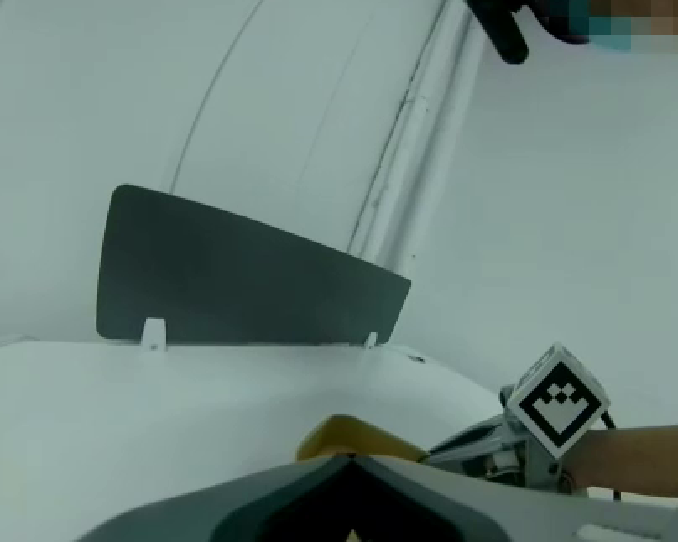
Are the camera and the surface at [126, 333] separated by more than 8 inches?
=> yes
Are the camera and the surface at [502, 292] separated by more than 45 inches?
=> no
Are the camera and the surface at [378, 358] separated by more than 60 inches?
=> no
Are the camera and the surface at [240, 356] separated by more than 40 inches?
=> no
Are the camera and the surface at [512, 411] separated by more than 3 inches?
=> yes
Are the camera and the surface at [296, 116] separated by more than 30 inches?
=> no
